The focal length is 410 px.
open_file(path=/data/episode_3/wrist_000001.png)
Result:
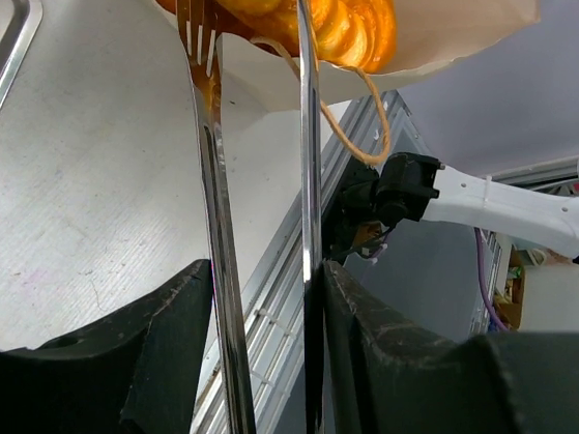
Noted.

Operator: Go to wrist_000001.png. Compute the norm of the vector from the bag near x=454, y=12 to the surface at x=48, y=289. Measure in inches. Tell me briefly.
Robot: 17.3 in
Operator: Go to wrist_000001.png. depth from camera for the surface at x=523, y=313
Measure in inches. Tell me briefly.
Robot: 96.8 in.
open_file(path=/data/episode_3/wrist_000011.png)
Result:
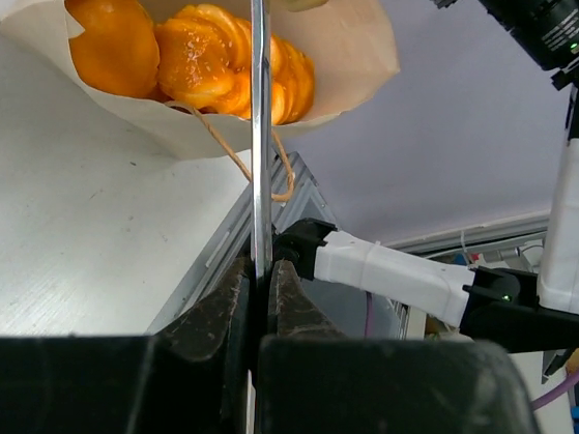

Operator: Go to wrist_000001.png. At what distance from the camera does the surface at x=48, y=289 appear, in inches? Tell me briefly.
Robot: 13.7 in from the camera.
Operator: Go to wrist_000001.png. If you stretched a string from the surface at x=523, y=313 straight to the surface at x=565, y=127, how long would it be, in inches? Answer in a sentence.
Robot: That's roughly 83.1 in.
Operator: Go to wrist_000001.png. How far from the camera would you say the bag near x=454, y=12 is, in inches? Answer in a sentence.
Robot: Its depth is about 14.7 in.
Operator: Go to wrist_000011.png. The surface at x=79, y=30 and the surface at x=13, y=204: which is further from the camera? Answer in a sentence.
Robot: That would be the surface at x=13, y=204.
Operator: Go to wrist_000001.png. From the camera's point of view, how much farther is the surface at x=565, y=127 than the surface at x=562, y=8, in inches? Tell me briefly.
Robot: 5.0 in, approximately.
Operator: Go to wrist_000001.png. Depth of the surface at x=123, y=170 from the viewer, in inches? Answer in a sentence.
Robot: The camera is 16.1 in from the surface at x=123, y=170.
